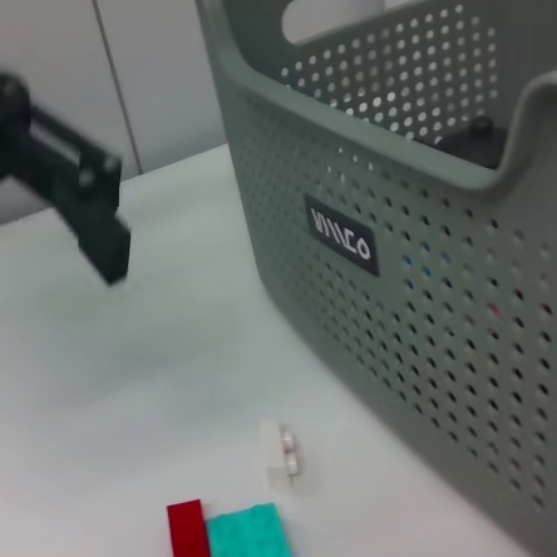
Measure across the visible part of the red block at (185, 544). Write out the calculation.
Actual span ≈ 1.6 cm
Edge pixels: (171, 546), (207, 543)
Apparent span = √((207 - 171)² + (546 - 543)²) = 36 px
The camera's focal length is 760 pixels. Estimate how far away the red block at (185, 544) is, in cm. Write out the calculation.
Distance from the camera = focal length · actual span / apparent span = 760 · 1.6 / 36 = 33.8 cm
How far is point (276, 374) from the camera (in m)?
0.417
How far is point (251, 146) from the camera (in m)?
0.393
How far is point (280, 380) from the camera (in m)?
0.412
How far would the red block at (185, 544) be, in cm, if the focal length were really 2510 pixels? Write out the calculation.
Distance from the camera = focal length · actual span / apparent span = 2510 · 1.6 / 36 = 111.6 cm
